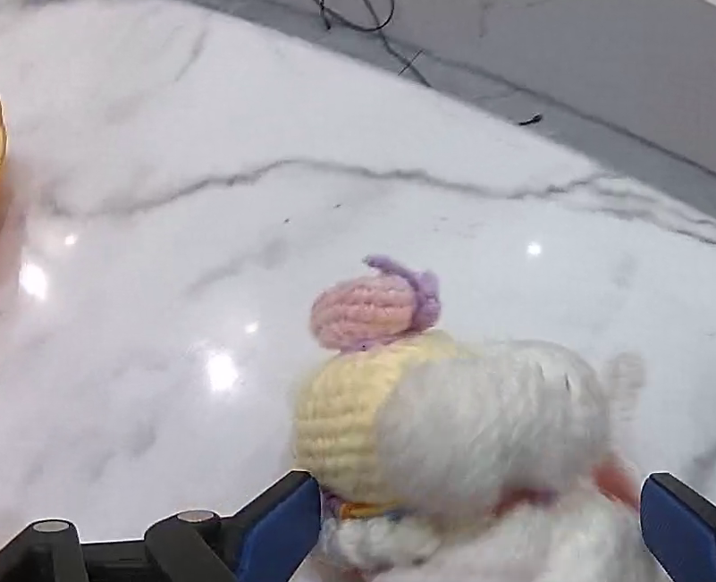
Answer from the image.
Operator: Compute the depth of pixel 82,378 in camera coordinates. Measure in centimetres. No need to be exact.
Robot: 21 centimetres.
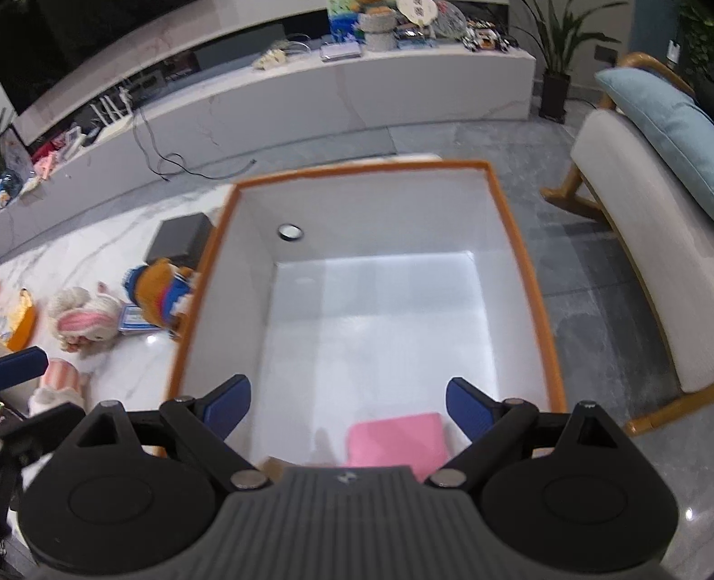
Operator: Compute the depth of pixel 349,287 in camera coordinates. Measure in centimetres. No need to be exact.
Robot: 33 centimetres.
